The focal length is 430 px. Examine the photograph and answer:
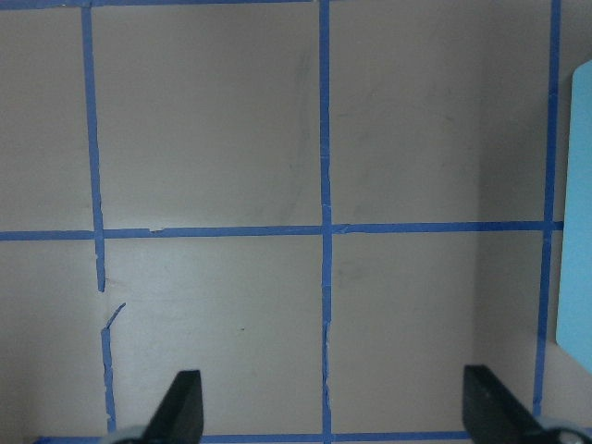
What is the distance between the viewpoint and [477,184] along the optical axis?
45.3cm

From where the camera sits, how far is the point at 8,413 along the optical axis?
0.487 meters

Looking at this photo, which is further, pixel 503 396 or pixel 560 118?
pixel 560 118

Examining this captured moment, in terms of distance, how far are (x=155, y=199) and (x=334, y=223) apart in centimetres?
19.2

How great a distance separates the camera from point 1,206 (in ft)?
1.504

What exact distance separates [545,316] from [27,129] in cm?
59.4

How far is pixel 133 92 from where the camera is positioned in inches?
17.46

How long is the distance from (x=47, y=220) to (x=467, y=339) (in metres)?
0.477

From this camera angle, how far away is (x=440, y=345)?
1.558 feet

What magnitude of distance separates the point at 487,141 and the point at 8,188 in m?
0.511

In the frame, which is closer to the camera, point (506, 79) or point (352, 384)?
point (506, 79)

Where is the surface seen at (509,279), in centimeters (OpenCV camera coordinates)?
(22.6, 6.6, 46.6)

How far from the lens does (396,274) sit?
465 millimetres

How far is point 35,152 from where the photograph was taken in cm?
45.1

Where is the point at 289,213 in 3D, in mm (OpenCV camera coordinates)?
(-12, -6, 458)

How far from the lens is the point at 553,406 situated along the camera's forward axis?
483 millimetres

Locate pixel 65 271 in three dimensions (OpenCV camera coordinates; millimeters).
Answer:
(-259, 57, 467)

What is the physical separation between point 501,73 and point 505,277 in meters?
0.216

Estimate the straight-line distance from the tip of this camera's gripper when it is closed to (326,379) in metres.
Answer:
0.343

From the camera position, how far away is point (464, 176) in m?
0.452

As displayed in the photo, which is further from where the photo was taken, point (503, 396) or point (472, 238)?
point (472, 238)

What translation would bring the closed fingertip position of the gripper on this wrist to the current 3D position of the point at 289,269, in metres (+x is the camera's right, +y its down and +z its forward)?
(-0.023, -0.005, 0.306)

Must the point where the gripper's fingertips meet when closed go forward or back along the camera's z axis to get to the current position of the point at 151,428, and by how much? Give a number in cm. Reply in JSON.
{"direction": "back", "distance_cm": 4.9}

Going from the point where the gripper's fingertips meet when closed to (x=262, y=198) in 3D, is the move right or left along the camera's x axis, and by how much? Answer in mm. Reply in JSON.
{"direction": "left", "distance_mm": 53}

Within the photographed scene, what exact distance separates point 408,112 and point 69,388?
0.483 metres
